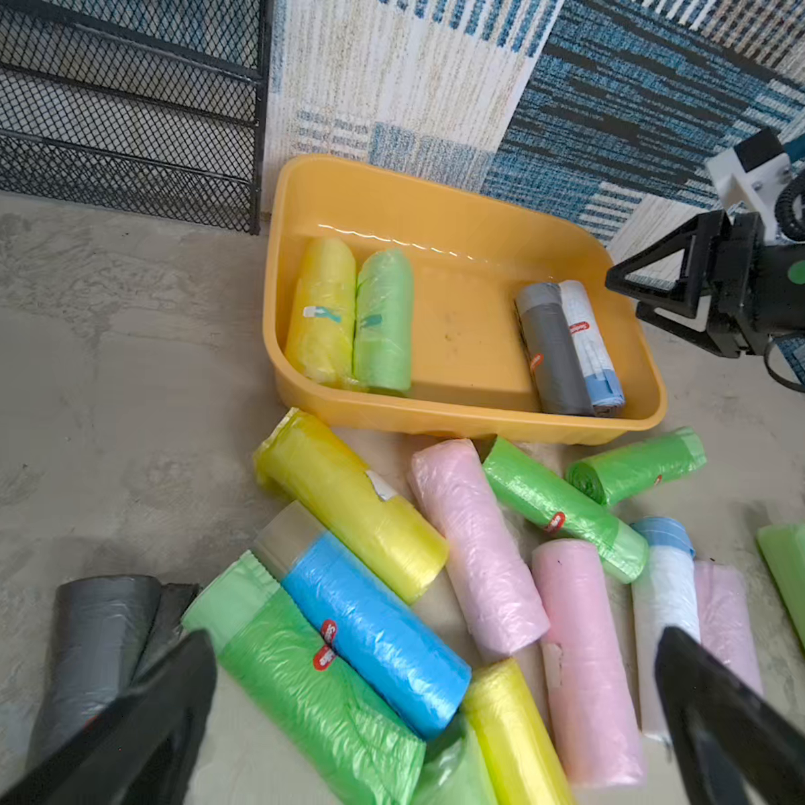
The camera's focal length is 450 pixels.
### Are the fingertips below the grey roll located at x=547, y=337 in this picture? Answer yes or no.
Yes.

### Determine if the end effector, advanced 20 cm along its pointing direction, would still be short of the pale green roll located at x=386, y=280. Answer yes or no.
Yes.

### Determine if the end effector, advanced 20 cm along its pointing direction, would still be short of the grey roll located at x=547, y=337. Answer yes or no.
Yes.

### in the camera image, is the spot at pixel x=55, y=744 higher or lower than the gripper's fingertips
Lower.

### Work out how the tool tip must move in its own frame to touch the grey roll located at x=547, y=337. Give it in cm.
Right 10.7 cm; down 6.7 cm; forward 35.4 cm.

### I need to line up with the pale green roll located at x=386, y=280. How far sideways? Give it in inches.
Left 1.7 in.

